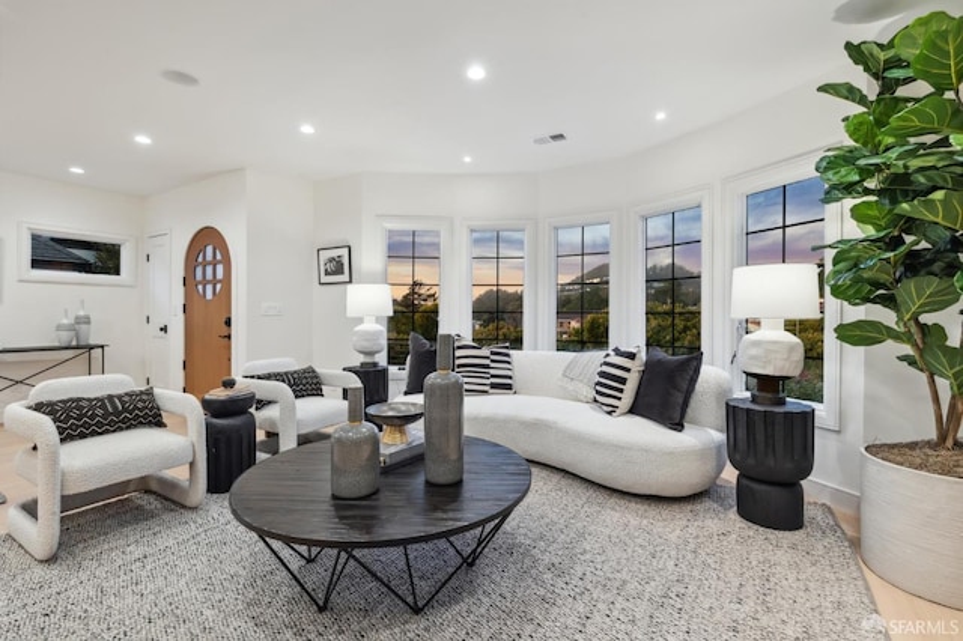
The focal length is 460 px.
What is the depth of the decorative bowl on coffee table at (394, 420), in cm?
205.9
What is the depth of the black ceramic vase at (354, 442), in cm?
165.4
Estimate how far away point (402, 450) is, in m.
2.04
